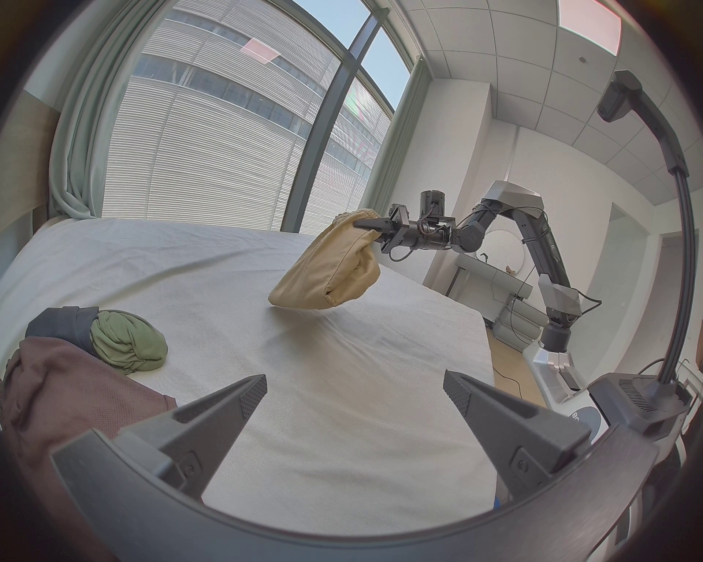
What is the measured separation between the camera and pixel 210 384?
202mm

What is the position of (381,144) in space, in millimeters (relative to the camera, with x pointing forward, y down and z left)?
(1847, -1547, -344)

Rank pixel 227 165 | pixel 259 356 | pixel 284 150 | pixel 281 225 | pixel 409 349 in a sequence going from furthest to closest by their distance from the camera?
pixel 281 225, pixel 284 150, pixel 227 165, pixel 409 349, pixel 259 356

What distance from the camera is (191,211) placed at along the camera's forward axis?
90.7 cm

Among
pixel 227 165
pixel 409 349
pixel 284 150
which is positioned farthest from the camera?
pixel 284 150

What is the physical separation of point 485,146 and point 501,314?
2367mm

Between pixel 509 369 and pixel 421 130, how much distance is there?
9.203 feet

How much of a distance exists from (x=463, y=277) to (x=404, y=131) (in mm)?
1991

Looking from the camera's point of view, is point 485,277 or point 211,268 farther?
point 485,277

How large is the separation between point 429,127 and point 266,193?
2.047 m

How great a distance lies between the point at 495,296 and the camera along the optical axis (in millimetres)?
2229

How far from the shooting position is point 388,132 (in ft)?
5.558

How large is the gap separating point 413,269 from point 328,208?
1.158 m

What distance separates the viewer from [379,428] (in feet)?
0.768

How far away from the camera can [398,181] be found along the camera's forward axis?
2.086 m

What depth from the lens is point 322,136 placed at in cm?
124.6

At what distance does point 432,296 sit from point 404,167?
69.86 inches

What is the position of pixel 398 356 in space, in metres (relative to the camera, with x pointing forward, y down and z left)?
(0.422, 0.177, -0.113)

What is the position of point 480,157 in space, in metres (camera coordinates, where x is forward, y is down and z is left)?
(1.996, -1.704, -1.784)

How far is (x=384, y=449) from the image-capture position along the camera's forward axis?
203mm

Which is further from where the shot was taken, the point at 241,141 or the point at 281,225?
the point at 281,225

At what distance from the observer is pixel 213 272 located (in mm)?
460

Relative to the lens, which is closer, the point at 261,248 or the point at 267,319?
the point at 267,319
